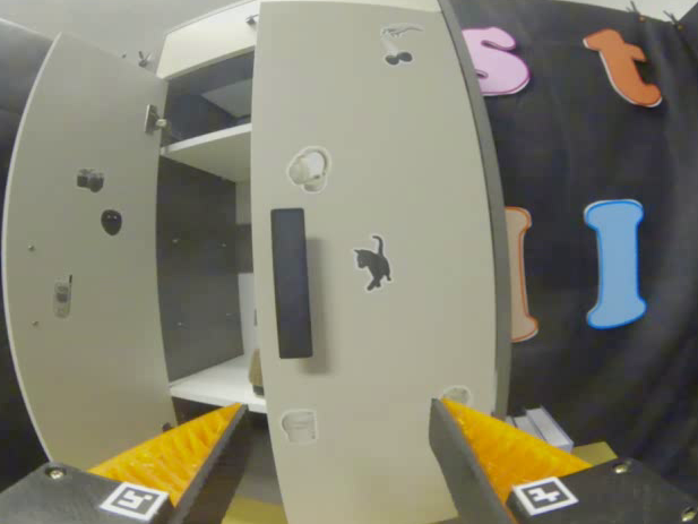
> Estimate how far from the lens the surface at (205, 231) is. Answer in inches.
26.3 in.
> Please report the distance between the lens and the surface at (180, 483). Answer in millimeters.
80 mm.
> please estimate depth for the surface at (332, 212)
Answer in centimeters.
34.7 cm.
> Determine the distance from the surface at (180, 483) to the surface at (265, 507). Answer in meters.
0.649 m.
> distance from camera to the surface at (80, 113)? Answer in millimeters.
351 mm.
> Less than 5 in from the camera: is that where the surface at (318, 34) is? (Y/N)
N.
